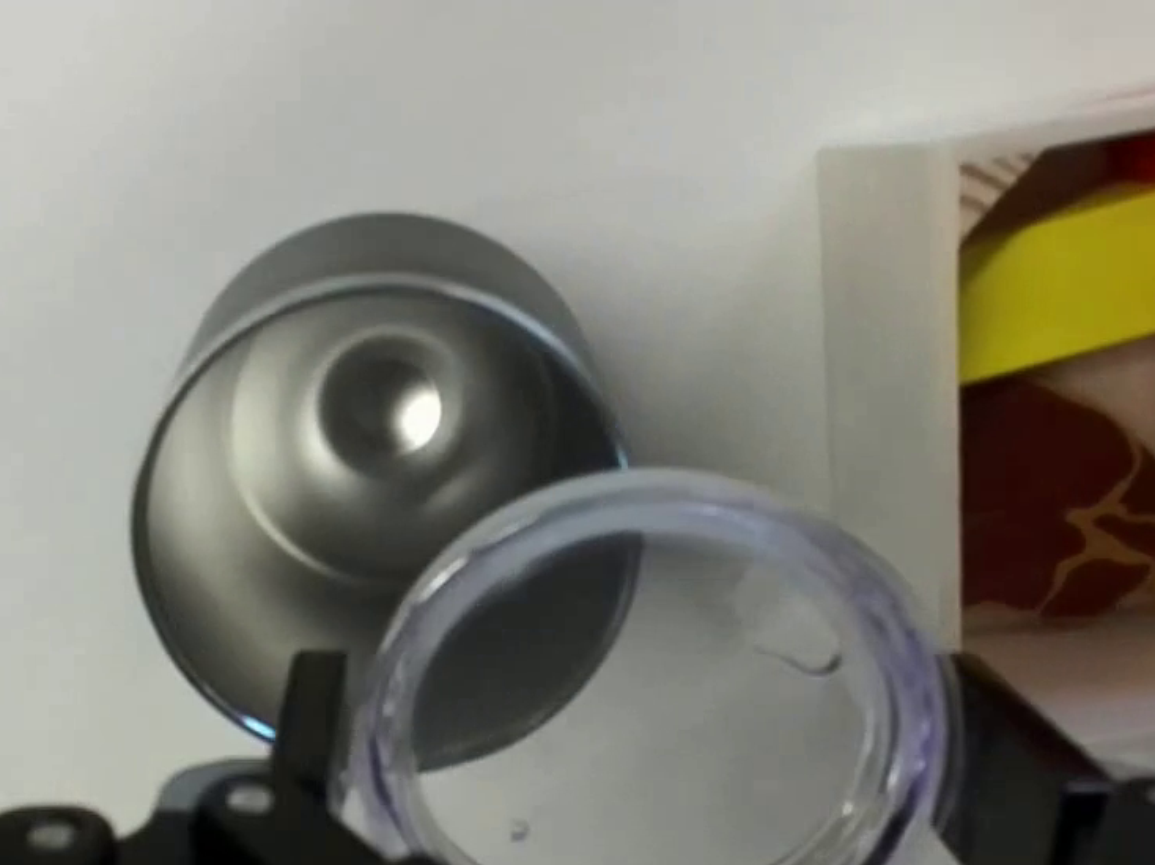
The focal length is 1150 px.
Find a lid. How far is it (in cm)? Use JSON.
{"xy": [691, 812], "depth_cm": 32.2}
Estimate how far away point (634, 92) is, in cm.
25.8
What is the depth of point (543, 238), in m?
0.268
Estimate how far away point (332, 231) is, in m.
0.212
